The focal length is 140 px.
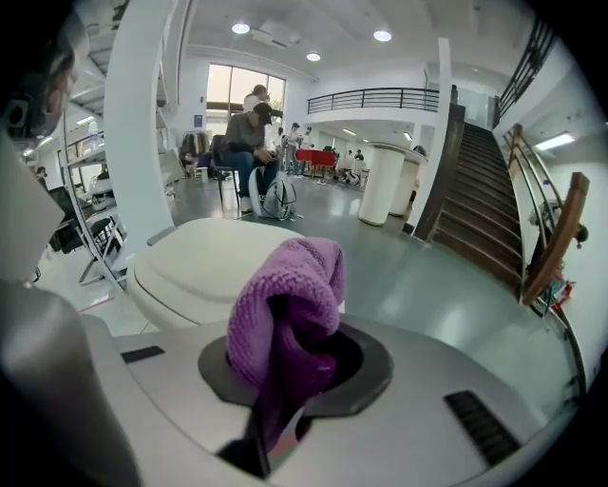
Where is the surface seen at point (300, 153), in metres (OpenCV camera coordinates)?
(-0.052, -2.350, 3.567)

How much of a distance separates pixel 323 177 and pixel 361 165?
47.75 inches

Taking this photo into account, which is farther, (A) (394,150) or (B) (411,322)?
(A) (394,150)

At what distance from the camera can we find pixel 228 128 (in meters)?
1.16

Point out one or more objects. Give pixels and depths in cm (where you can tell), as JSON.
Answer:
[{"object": "cloth", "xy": [284, 309]}, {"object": "staircase", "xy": [484, 205]}, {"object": "white pillar", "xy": [380, 184], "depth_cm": 117.9}]

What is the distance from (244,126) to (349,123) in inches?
239.04

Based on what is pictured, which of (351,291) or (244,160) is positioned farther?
(244,160)

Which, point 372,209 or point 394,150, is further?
point 372,209

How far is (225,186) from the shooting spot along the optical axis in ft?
7.94

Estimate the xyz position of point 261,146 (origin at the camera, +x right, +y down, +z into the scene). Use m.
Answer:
(-0.473, -1.074, 1.458)

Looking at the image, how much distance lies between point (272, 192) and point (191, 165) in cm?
488.4

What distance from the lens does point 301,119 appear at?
18.468 feet

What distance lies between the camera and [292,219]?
1353 millimetres

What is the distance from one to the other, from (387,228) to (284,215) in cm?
105.5

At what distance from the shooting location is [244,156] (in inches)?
45.50

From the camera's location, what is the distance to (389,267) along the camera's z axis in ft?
2.72

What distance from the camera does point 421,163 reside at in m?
1.25

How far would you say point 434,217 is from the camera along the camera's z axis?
106.4cm
